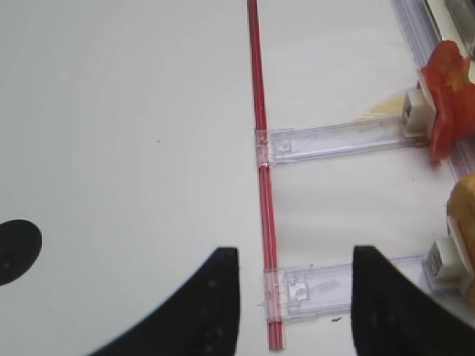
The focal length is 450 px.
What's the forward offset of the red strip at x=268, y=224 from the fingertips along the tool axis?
Around 0.225 m to go.
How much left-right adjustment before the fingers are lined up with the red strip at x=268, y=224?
0.018 m to the left, approximately.
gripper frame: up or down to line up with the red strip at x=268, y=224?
Go down.
